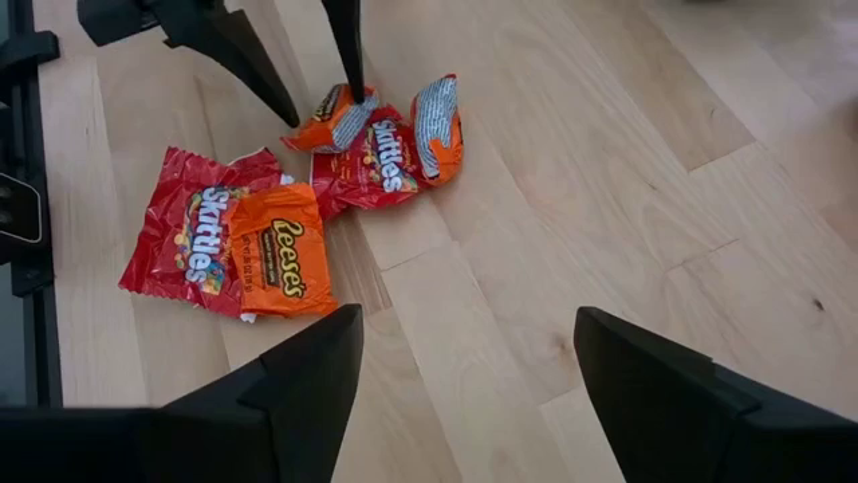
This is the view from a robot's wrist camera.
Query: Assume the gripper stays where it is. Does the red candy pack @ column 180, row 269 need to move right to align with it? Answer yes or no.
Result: Yes.
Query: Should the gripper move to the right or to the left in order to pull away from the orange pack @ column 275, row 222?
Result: Right.
